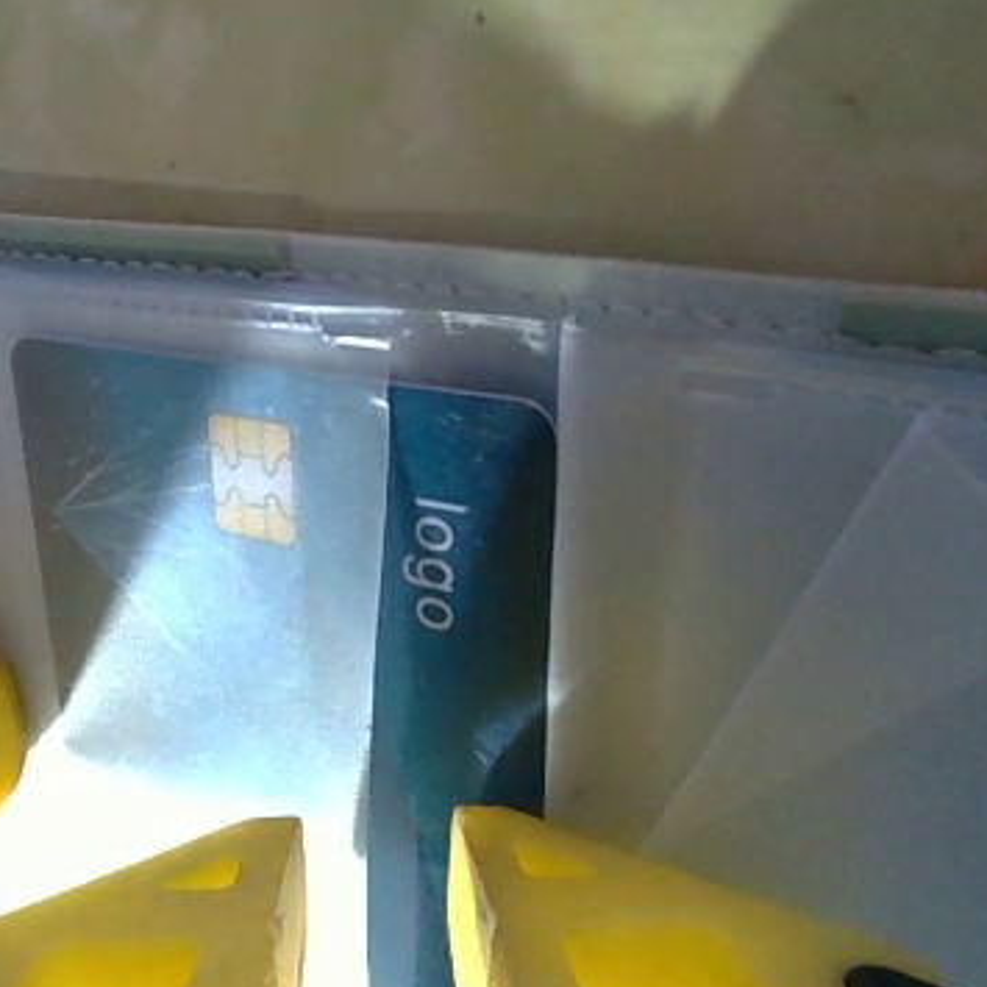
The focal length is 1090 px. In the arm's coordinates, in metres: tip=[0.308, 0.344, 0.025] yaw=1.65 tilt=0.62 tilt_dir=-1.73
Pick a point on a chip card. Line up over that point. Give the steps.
Chip card: at (196, 524)
Spot straight below the gripper: (417, 829)
Gap right in the image ≈ -0.022 m
Gap up in the image ≈ 0.026 m
Image right, in the arm's axes = (cos(yaw), sin(yaw)) = (cos(1.65), sin(1.65)) = (-0.079, 0.997)
Image up, in the arm's axes = (-sin(yaw), cos(yaw)) = (-0.997, -0.079)
Move = gap right · image right + gap up · image up = -0.022 · (-0.079, 0.997) + 0.026 · (-0.997, -0.079) = (-0.024, -0.024) m
New position = tip + move = (0.308, 0.344) + (-0.024, -0.024) = (0.284, 0.320) m
Distance to move = √((-0.024)² + (-0.024)²) = 0.034 m
Lined up before moving (within 0.02 m)? 0.034 ≥ 0.02, so no
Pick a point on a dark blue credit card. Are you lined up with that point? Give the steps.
Dark blue credit card: at (471, 579)
Spot straight below the gripper: (417, 829)
Gap right in the image ≈ 0.007 m
Gap up in the image ≈ 0.027 m
Image right, in the arm's axes = (cos(yaw), sin(yaw)) = (cos(1.65), sin(1.65)) = (-0.079, 0.997)
Image up, in the arm's axes = (-sin(yaw), cos(yaw)) = (-0.997, -0.079)
Move = gap right · image right + gap up · image up = 0.007 · (-0.079, 0.997) + 0.027 · (-0.997, -0.079) = (-0.027, 0.005) m
New position = tip + move = (0.308, 0.344) + (-0.027, 0.005) = (0.281, 0.349) m
Distance to move = √((-0.027)² + 0.005²) = 0.027 m
Lined up (within 0.02 m)? 0.027 ≥ 0.02, so no
